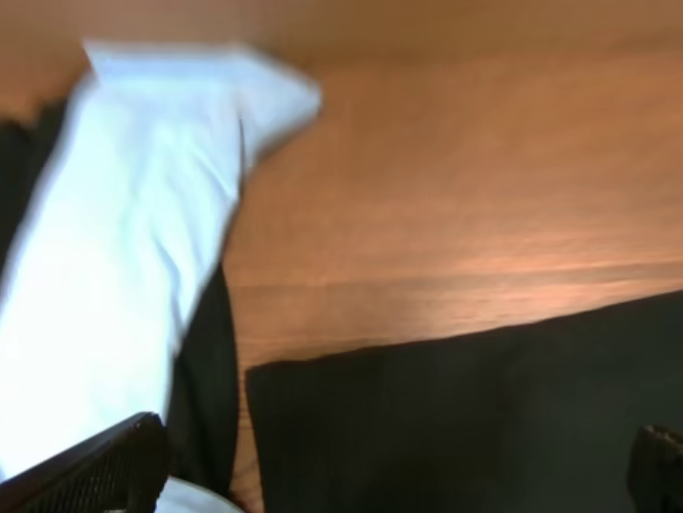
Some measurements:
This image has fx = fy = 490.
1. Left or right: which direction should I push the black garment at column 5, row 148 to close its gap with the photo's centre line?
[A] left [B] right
B
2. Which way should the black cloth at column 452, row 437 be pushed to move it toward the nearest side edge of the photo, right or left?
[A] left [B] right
B
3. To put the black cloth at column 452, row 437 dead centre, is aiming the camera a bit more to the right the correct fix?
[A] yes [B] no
A
